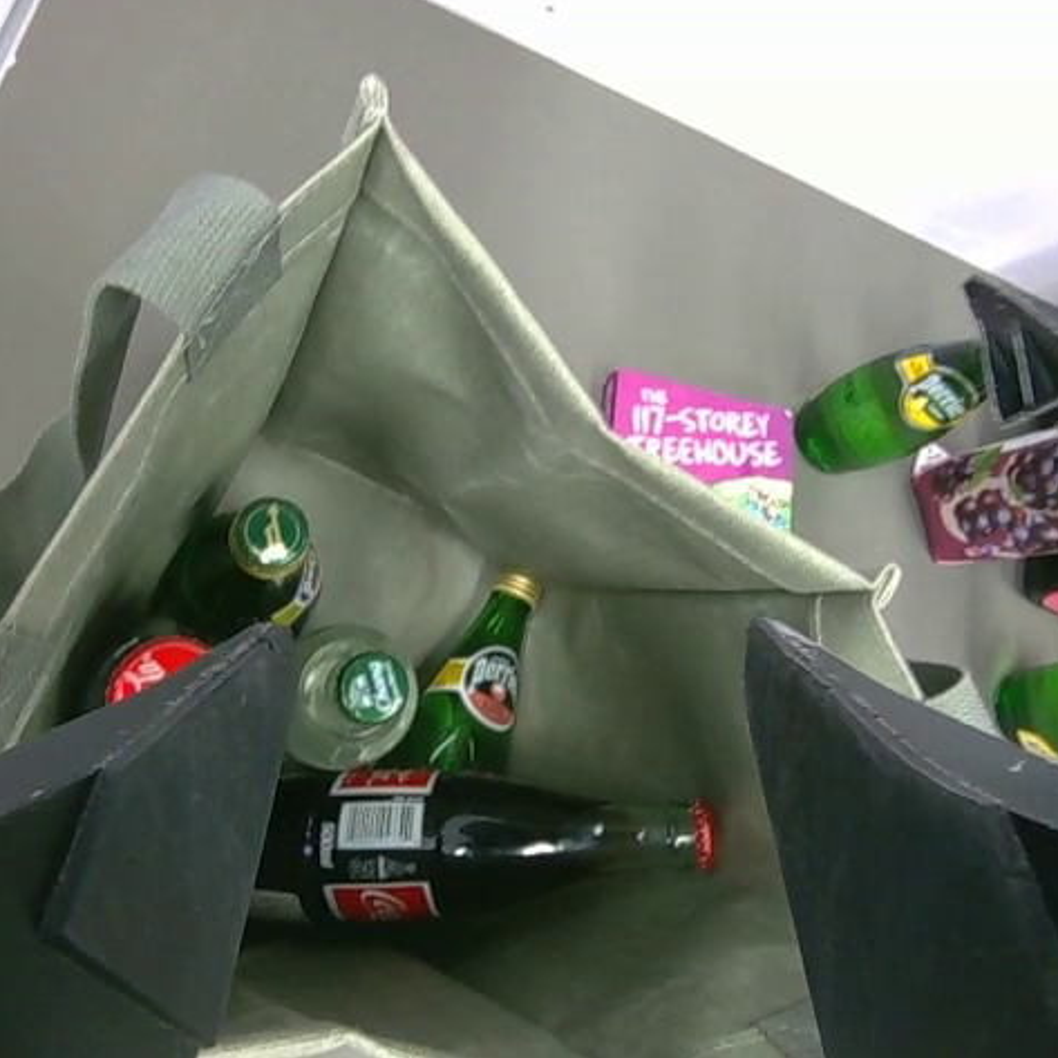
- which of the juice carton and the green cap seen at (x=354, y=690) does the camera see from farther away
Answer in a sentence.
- Given the juice carton and the green cap seen at (x=354, y=690), the farther one from the lens is the juice carton.
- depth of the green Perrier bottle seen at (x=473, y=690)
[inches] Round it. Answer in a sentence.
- From where the picture was taken, the green Perrier bottle seen at (x=473, y=690) is about 18 inches away.
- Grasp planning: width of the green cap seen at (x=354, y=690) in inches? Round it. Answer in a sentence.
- The green cap seen at (x=354, y=690) is roughly 1 inch across.
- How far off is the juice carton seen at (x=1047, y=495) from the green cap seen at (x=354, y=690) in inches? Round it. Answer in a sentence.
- The green cap seen at (x=354, y=690) and the juice carton sit about 19 inches from each other.
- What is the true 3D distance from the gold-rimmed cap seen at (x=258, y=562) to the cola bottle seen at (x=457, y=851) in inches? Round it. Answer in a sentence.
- distance from the gold-rimmed cap seen at (x=258, y=562) to the cola bottle seen at (x=457, y=851) is roughly 6 inches
